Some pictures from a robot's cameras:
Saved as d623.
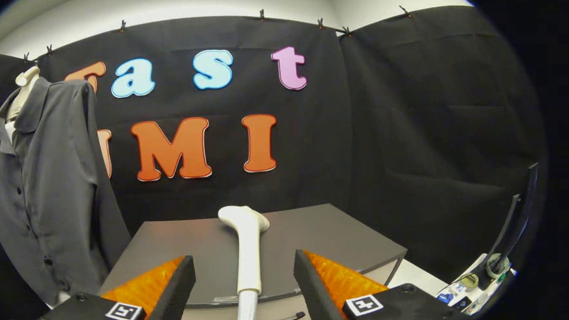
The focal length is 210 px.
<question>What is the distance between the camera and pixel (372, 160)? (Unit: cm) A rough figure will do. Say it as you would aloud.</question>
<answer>One hundred twenty-one centimetres</answer>
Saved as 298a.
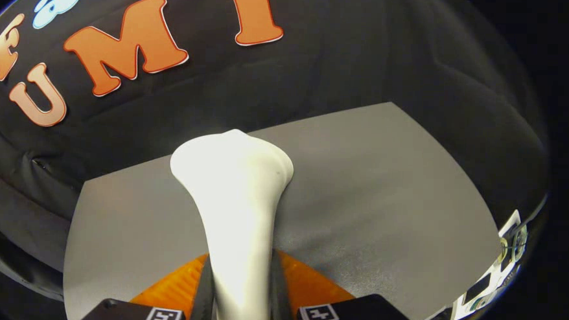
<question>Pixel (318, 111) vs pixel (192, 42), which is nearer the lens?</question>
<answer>Pixel (192, 42)</answer>
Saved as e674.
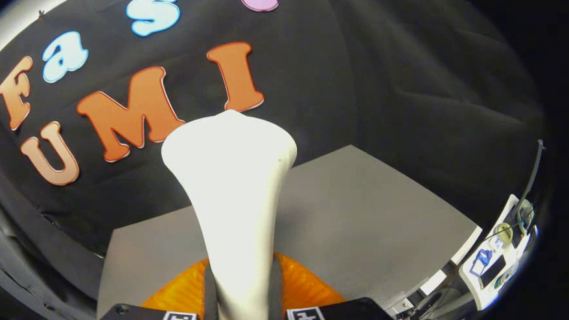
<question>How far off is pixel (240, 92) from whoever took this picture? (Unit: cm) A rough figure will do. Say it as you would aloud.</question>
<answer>Eighty-six centimetres</answer>
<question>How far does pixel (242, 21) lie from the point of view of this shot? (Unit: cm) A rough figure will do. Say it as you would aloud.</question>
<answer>Seventy-one centimetres</answer>
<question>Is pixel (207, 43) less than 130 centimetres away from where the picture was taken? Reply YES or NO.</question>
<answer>YES</answer>
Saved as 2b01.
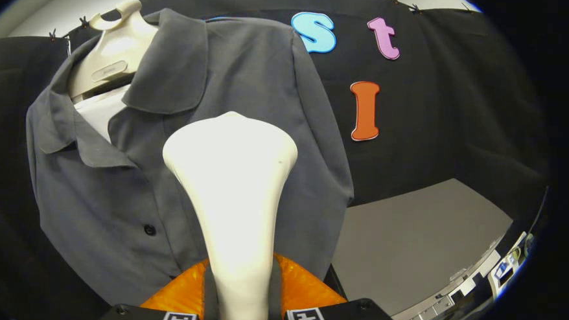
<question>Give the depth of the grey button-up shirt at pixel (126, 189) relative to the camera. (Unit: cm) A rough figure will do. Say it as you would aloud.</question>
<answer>Eighteen centimetres</answer>
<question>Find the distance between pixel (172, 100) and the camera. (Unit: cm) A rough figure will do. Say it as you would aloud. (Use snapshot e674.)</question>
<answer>Seventy-four centimetres</answer>
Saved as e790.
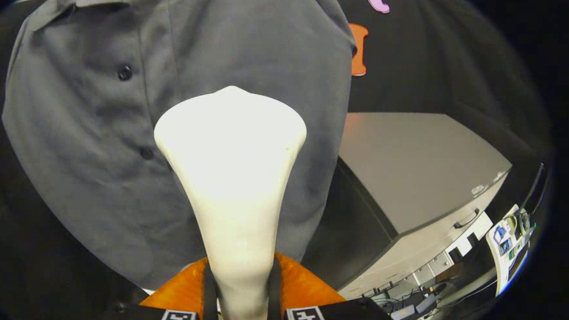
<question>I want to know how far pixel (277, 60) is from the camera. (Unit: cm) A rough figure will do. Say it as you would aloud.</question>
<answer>Eighteen centimetres</answer>
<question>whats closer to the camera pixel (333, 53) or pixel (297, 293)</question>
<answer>Pixel (297, 293)</answer>
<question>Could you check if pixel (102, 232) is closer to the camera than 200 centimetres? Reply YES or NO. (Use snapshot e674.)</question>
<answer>YES</answer>
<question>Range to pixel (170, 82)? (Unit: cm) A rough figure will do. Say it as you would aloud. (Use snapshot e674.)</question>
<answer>Seventy centimetres</answer>
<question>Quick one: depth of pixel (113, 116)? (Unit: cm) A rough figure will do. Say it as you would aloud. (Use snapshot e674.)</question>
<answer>Sixty-three centimetres</answer>
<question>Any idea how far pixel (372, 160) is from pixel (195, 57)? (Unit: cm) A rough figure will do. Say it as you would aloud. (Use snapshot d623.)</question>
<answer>One hundred twenty-two centimetres</answer>
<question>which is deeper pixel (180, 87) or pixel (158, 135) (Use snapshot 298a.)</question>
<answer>Pixel (158, 135)</answer>
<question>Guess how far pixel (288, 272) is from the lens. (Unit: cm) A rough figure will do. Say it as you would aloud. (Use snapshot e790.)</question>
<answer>Eleven centimetres</answer>
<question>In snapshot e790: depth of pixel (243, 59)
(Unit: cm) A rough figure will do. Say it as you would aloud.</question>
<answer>Seventeen centimetres</answer>
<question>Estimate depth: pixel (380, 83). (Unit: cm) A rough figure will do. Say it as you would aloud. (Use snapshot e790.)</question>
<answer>One hundred five centimetres</answer>
